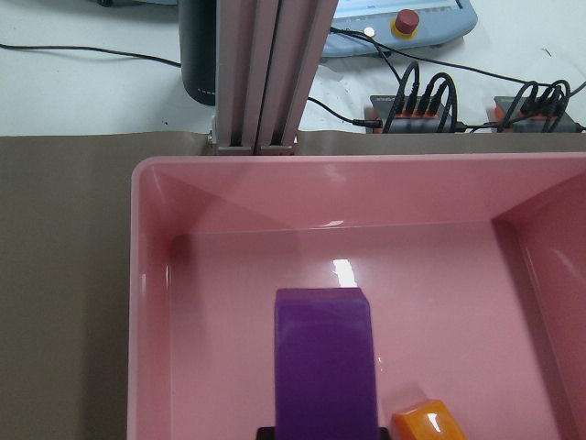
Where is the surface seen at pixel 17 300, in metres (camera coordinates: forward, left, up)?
(0.292, 0.189, -0.053)

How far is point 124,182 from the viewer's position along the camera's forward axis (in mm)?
336

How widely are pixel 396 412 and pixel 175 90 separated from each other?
412 mm

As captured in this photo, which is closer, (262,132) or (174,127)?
(262,132)

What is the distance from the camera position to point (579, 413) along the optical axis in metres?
0.32

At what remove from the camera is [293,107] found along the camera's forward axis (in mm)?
300

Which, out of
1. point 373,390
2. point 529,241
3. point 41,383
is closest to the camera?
point 373,390

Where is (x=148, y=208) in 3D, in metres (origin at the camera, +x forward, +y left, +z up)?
(0.250, 0.085, 0.008)

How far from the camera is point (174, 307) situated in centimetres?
30.6

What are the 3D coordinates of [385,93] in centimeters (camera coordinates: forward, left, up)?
(55.7, -12.0, 16.9)

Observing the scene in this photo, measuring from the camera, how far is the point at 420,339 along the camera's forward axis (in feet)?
1.08

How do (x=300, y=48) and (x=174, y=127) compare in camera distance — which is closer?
(x=300, y=48)

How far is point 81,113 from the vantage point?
472 mm

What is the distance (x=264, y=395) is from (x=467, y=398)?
0.502 feet

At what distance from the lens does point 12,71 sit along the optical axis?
0.48 meters

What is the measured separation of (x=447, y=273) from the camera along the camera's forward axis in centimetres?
35.4

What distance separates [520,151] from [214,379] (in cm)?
35.4

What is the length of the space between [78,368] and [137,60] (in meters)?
0.37

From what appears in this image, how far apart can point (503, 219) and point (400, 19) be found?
300 mm

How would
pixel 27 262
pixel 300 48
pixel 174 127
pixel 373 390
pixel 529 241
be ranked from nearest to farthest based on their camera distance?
1. pixel 373 390
2. pixel 300 48
3. pixel 27 262
4. pixel 529 241
5. pixel 174 127

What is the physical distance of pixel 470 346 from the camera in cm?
33.4

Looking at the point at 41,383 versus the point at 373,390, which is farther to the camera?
the point at 41,383

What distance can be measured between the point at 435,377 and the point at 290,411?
0.22 meters
